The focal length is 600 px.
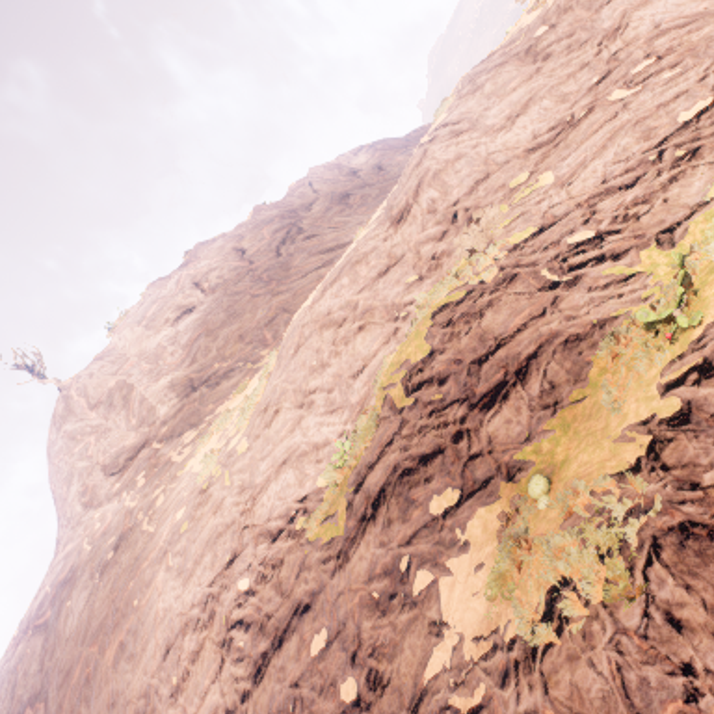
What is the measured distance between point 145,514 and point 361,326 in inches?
484

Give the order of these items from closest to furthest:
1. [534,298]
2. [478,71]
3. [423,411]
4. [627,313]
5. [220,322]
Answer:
[627,313]
[534,298]
[423,411]
[478,71]
[220,322]

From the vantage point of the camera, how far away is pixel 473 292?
9.48m

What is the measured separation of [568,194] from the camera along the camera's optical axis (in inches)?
362

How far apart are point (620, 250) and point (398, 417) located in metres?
4.22

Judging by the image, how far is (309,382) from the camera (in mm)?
14008

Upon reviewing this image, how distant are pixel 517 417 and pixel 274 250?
1186 inches

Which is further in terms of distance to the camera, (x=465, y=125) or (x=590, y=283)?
(x=465, y=125)

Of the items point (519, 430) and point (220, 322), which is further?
point (220, 322)

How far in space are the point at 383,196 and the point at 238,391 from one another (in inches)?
775

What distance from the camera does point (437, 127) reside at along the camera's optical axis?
45.9 feet

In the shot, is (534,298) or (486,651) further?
(534,298)

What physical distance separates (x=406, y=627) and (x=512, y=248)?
5.66 m

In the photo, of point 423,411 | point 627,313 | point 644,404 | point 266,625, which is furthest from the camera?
point 266,625

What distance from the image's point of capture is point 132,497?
82.1ft

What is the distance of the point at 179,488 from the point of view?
784 inches

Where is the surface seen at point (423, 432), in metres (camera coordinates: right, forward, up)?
(1.00, 8.86, -1.06)

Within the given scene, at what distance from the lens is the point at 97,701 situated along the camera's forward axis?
1816 cm

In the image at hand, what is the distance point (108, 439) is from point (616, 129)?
98.6 ft

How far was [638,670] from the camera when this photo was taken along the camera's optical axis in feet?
14.4

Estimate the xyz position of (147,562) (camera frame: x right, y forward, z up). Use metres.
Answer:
(-5.72, 18.68, -5.61)

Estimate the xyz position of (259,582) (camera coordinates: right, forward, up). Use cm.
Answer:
(-170, 1203, -408)

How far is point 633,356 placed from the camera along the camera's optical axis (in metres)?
6.27
